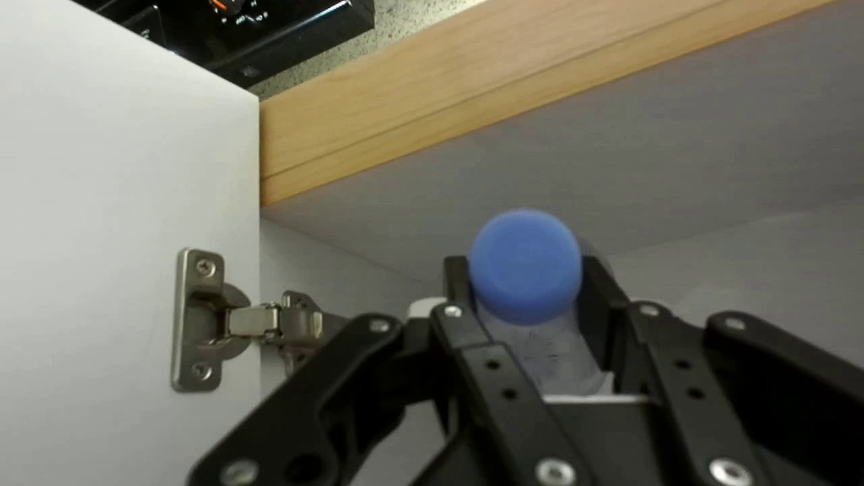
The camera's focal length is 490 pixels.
Would it be a mistake to describe the round blue cap seen at (526, 255) as being to the left of the metal hinge in this photo? Yes.
A person facing the same way as the camera: which side of the metal hinge is the round blue cap seen at (526, 255) on for them, right or left? Right.
